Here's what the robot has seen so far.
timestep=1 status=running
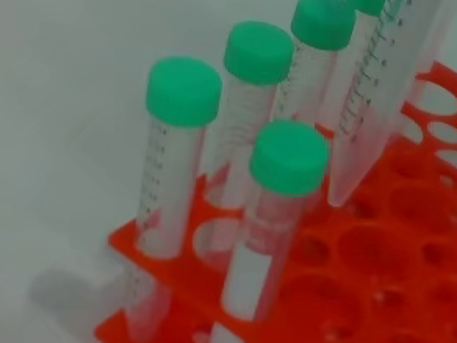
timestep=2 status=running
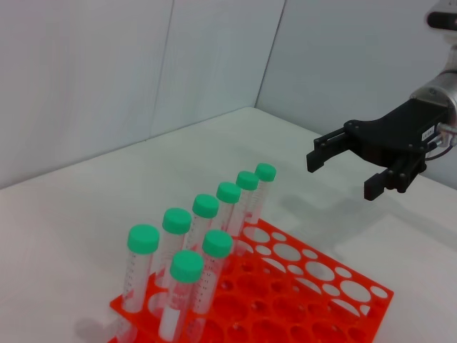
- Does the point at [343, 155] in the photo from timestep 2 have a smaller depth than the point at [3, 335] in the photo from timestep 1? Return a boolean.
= False
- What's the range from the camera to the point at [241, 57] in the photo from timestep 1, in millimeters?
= 287
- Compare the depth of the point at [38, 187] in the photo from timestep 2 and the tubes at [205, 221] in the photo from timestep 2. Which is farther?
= point at [38, 187] in the photo from timestep 2
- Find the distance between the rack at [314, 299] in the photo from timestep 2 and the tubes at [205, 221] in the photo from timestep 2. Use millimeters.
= 121
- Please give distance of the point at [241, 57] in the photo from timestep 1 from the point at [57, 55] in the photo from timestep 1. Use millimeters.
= 201
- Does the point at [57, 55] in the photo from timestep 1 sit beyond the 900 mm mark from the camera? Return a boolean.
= False
